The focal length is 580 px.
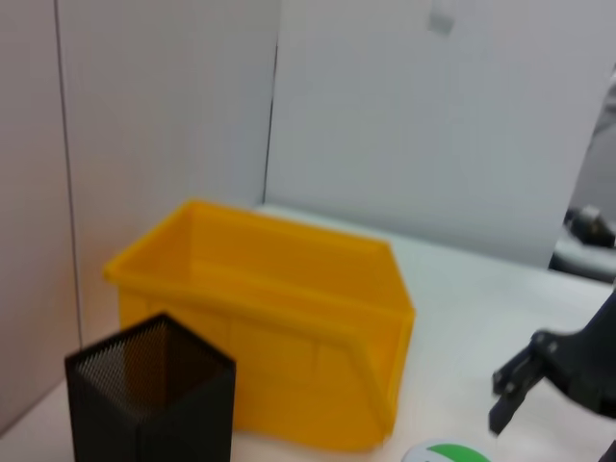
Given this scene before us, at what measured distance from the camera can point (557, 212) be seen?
2.533ft

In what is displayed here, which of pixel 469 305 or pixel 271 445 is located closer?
pixel 271 445

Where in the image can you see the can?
(448,453)

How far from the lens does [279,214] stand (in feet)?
2.68

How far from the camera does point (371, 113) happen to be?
75.9 centimetres

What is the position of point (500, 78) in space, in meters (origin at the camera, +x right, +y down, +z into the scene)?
(0.238, -0.185, 0.706)

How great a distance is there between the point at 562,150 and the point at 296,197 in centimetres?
35.0

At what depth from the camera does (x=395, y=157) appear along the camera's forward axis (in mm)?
780

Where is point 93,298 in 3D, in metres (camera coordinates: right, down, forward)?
(-0.174, 0.055, 0.494)

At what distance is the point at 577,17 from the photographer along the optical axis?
0.66m

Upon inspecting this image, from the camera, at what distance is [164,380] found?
0.39 m

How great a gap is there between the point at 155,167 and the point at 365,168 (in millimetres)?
344

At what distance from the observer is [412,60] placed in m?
0.72

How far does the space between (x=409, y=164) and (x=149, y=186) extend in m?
0.38

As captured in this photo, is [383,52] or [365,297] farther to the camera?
[383,52]

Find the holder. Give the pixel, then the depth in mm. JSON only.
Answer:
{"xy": [153, 399], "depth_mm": 390}

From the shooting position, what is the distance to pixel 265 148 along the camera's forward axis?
0.81 metres

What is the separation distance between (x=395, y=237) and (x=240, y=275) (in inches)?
10.71
